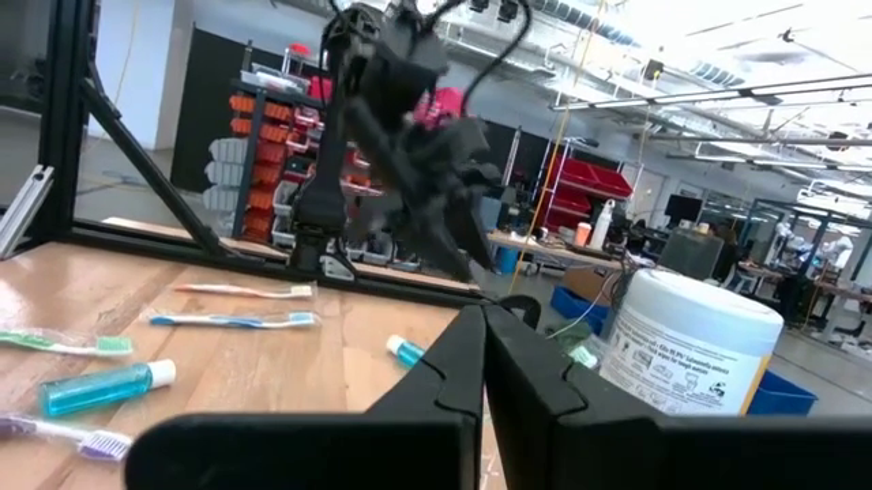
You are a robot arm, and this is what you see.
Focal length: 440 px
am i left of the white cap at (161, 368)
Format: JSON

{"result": false}

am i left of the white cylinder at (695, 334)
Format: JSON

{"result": true}

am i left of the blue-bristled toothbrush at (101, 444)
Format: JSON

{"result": false}

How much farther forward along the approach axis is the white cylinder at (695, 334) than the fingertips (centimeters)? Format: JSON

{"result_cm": 17.1}

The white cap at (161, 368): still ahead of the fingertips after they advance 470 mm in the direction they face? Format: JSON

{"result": false}

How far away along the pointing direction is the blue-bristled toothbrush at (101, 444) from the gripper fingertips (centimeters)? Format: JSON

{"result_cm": 14.0}

